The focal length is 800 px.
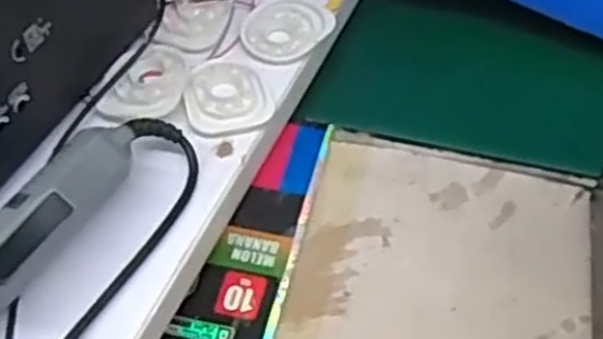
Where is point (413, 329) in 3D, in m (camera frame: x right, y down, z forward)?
(0.059, 0.083, 0.410)

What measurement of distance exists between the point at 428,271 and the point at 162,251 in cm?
14.3

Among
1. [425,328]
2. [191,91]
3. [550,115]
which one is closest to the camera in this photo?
[425,328]

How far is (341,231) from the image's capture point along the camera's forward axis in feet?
1.46

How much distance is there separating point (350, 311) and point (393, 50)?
271 millimetres

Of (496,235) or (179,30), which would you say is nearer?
(496,235)

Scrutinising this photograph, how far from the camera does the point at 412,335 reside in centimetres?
40.8

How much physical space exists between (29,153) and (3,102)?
0.132 feet

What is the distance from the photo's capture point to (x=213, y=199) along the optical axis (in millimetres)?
431

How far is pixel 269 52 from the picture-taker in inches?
19.37

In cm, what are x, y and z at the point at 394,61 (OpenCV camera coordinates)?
(7.3, -8.4, 62.7)

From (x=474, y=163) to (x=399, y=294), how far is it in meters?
0.10

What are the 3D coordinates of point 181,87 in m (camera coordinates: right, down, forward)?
(-0.069, -0.047, 0.468)

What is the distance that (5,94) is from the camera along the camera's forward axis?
40.2 cm

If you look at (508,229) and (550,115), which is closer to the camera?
(508,229)

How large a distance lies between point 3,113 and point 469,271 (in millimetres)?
254

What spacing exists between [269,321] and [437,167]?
0.14m

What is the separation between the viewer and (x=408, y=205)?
1.486 ft

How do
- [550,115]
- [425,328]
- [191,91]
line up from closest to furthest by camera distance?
[425,328], [191,91], [550,115]

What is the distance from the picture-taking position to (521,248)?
1.441 feet

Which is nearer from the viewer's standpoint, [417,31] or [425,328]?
[425,328]

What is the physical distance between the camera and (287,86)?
0.48m

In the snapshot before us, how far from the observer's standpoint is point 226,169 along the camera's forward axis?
0.44 meters
